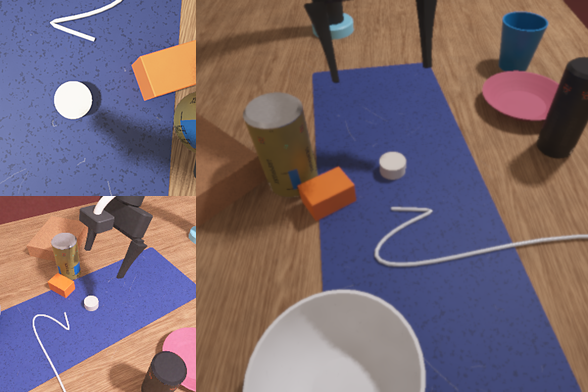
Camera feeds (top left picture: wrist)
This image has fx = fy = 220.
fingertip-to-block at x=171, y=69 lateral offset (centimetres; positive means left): -9.1
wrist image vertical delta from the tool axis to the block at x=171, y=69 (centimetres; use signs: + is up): 1.6
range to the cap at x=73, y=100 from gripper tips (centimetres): 11.5
